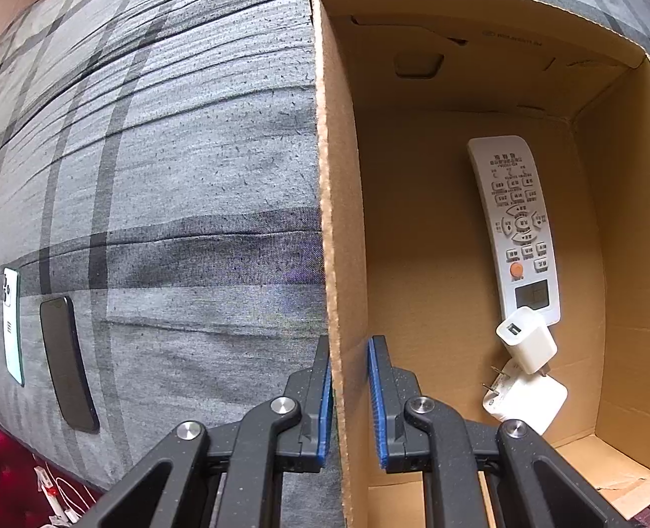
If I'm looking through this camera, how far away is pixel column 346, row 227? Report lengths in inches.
4 in
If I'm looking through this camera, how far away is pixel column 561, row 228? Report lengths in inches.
7 in
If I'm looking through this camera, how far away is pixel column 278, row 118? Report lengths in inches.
9 in
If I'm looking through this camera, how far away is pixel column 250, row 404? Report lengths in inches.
8 in
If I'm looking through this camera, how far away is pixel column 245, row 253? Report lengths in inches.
8 in
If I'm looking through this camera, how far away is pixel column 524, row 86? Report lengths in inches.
6 in
